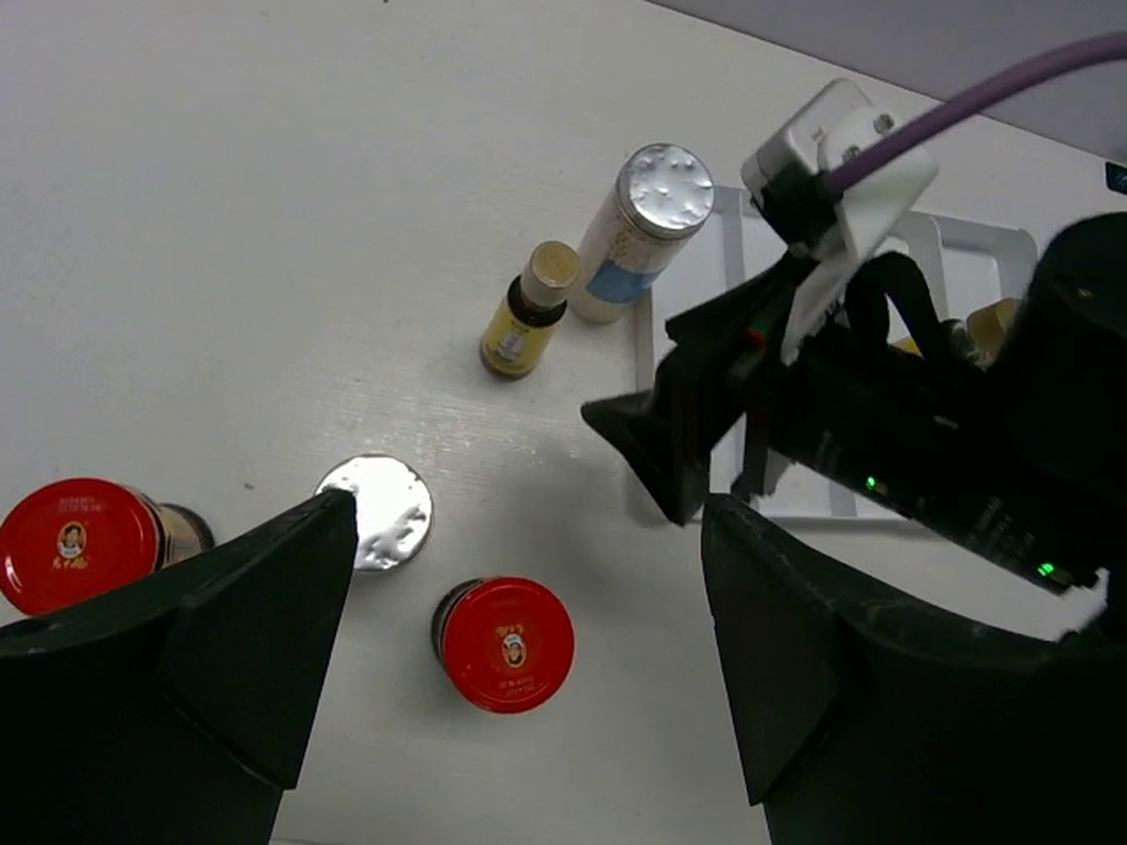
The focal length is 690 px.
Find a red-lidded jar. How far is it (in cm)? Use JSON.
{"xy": [502, 634], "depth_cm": 34.2}
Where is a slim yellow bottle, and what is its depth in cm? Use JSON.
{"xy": [515, 342], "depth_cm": 44.4}
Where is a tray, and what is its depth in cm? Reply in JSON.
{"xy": [972, 263], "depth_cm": 63.4}
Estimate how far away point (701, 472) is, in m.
0.279
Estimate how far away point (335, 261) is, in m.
0.502
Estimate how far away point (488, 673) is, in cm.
33.6
